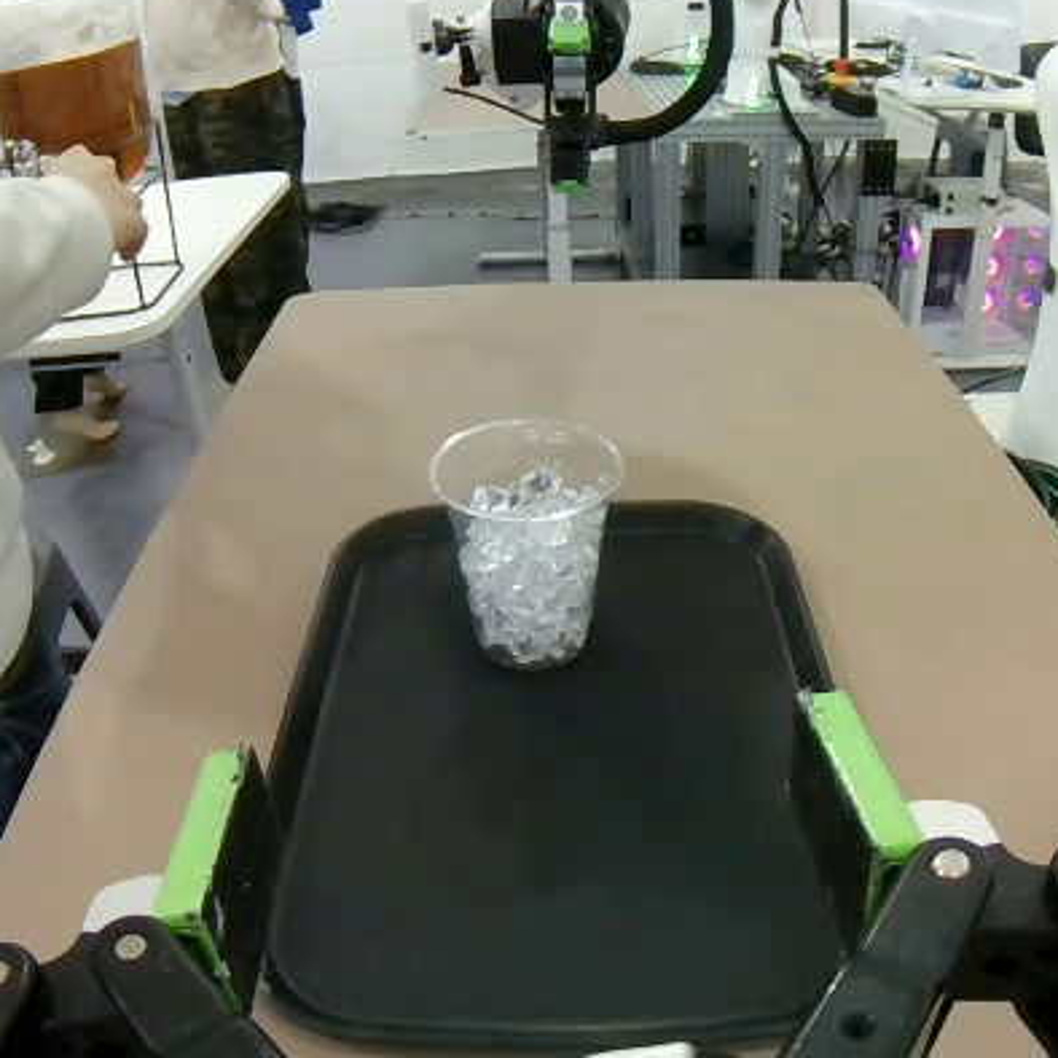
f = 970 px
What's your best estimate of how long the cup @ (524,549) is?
Measured along its longest side, the cup @ (524,549) is about 0.120 m.
